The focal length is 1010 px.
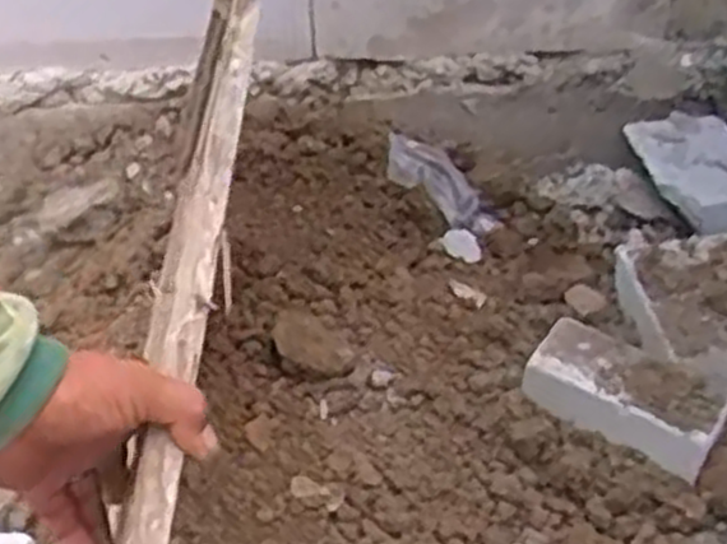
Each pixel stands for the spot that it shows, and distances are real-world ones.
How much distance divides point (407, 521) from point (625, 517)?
0.756 ft

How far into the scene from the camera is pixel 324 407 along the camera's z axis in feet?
3.33

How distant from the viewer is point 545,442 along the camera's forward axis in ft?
3.40

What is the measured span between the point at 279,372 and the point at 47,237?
400 mm

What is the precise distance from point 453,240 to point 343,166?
0.18 metres

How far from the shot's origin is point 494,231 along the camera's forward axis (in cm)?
138.6

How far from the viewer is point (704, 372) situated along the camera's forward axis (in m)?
1.08

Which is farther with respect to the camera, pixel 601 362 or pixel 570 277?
pixel 570 277

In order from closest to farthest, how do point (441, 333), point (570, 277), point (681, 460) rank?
point (681, 460)
point (441, 333)
point (570, 277)

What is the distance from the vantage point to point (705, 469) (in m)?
1.02

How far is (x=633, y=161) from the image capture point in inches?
56.03

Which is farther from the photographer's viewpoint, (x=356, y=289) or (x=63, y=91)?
(x=63, y=91)

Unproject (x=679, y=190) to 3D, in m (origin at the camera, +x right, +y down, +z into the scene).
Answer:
(0.414, -0.107, 1.328)

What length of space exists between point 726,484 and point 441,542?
0.31 meters

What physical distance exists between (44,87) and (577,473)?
2.922 feet

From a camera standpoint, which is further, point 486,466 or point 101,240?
point 101,240

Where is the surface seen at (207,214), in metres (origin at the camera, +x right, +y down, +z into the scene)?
(-0.097, -0.036, 0.624)

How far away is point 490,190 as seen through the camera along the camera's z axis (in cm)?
145.2

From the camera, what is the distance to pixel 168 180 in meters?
1.33

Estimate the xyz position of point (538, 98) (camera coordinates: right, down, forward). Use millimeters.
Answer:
(248, -246, 1431)

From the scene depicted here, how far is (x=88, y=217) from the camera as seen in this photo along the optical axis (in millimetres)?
1227

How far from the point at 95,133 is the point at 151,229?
0.27 meters

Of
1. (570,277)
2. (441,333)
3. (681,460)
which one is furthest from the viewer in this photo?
(570,277)
